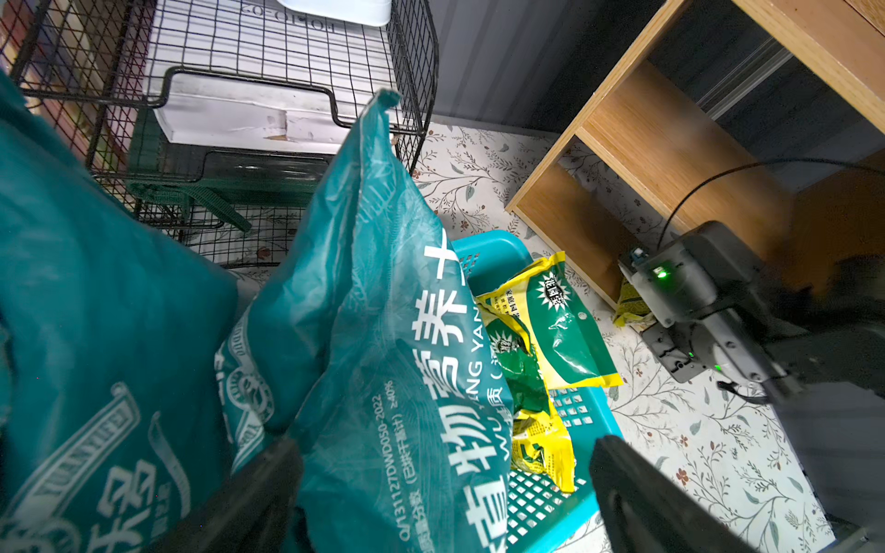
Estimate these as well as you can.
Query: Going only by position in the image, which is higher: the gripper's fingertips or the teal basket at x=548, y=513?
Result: the gripper's fingertips
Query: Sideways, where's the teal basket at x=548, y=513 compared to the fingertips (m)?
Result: right by 0.093
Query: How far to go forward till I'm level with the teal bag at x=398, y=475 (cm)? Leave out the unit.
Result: 1.5
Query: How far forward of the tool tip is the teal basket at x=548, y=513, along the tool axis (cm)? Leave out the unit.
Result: 9.1
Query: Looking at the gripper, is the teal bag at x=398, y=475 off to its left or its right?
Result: left
